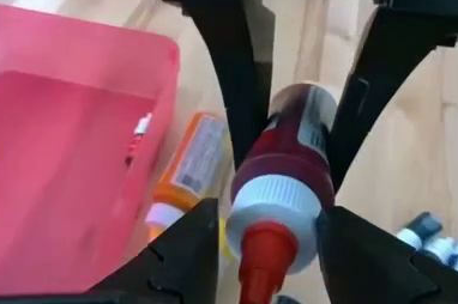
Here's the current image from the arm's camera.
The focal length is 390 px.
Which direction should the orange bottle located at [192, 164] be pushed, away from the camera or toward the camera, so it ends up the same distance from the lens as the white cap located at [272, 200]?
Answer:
toward the camera
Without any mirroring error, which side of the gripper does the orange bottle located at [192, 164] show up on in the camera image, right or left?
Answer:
left
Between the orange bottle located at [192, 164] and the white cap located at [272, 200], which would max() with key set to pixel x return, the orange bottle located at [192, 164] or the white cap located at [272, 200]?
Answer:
the white cap
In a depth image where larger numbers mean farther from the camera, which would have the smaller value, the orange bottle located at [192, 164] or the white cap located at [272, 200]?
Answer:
the white cap
